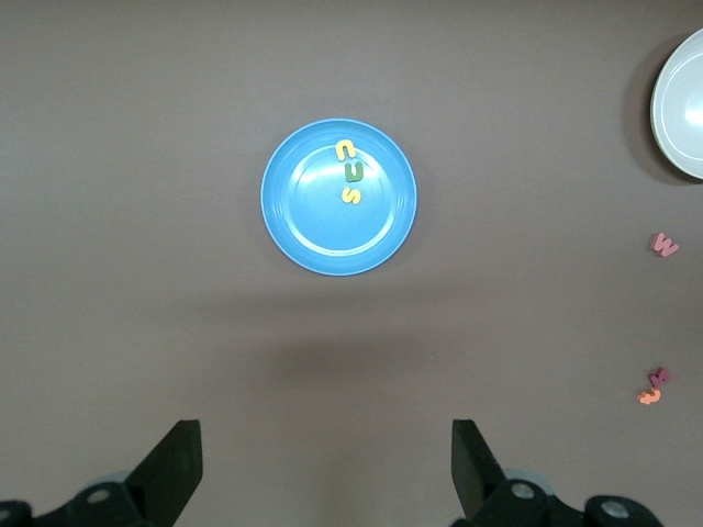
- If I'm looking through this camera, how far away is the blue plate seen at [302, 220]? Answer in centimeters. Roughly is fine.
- approximately 56 cm
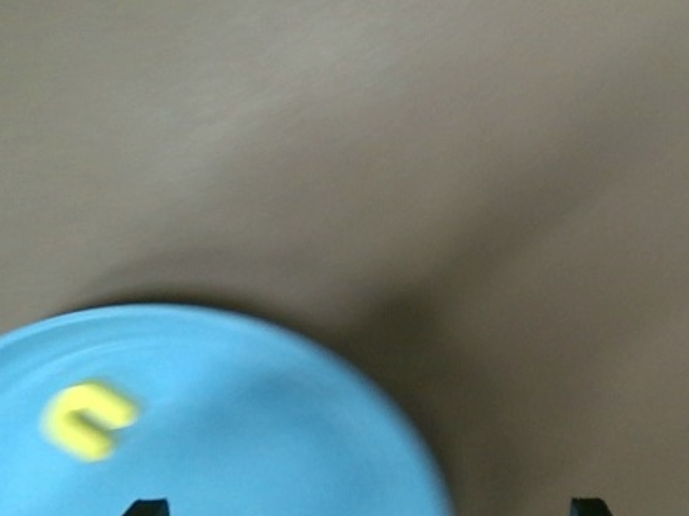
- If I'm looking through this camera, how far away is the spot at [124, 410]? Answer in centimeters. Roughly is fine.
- approximately 24 cm
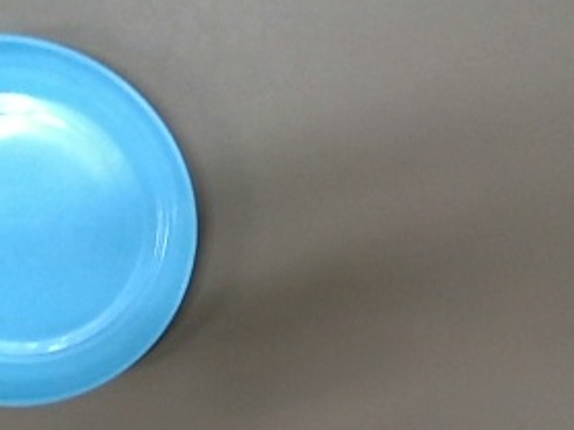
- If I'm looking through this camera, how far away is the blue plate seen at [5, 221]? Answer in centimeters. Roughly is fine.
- approximately 43 cm
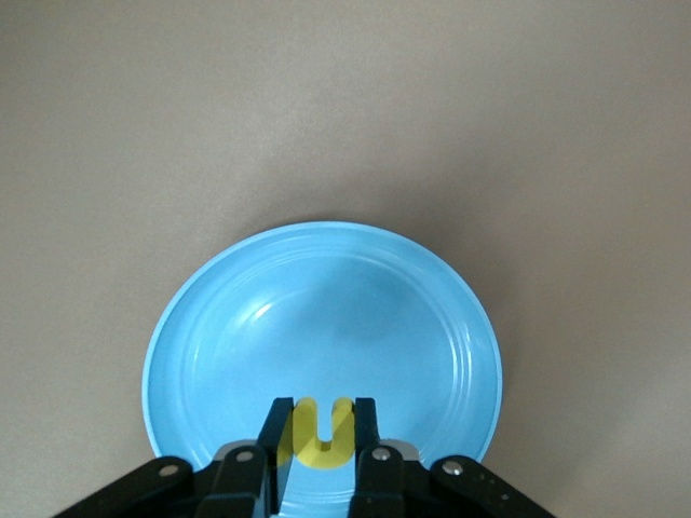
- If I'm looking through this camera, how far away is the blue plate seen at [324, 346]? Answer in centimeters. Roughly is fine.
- approximately 24 cm
